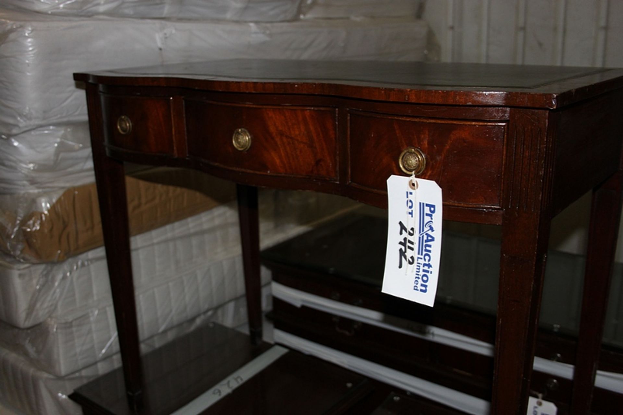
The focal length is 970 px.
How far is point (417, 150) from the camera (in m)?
1.220
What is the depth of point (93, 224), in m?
1.746
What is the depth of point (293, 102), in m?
1.337
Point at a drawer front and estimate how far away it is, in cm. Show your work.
Pixel: (441, 150)
Opposite edges: (350, 140), (501, 166)
Size in the image = sqrt((501 - 350)^2 + (166 - 140)^2) = 153 px
True size: about 19.0 cm
Distance from the camera = focal length * true size / size in the image = 970 * 19.0 / 153 = 120.5 cm
